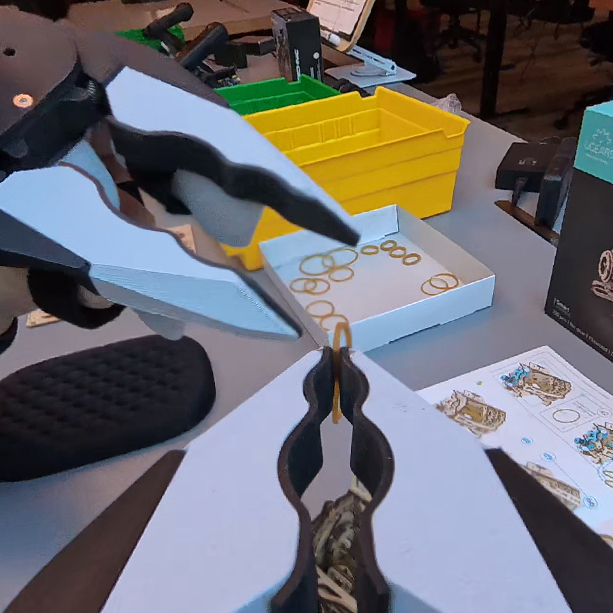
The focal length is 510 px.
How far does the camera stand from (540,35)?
15.993 ft

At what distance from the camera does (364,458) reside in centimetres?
10.0

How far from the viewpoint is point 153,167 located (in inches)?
8.04

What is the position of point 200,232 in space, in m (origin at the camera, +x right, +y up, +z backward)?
(-0.125, 0.080, -0.662)

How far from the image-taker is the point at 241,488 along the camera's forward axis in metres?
0.084

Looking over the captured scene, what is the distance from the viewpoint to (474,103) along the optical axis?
359.8 cm

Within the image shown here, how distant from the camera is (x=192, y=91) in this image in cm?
20.3

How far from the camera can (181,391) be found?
0.407m

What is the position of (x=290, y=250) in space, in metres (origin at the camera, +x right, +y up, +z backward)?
(-0.015, 0.053, -0.586)

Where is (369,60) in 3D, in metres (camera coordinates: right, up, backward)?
(0.155, 0.542, -1.290)

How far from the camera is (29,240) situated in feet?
0.541

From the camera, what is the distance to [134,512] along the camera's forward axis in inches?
3.16
